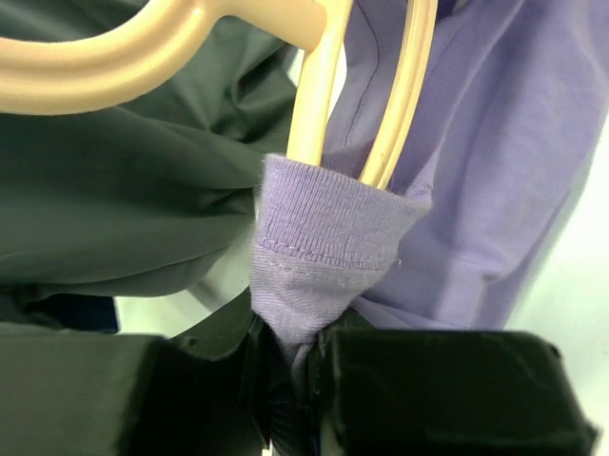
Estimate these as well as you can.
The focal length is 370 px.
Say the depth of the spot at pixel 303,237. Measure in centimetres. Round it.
Looks like 8cm.

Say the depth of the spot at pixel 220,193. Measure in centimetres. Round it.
Looks like 34cm.

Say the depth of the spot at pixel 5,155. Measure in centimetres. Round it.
Looks like 20cm.

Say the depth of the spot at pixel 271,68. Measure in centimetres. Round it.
Looks like 32cm.

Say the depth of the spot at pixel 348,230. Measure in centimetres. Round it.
Looks like 9cm.

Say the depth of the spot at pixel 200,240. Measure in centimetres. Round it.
Looks like 27cm.

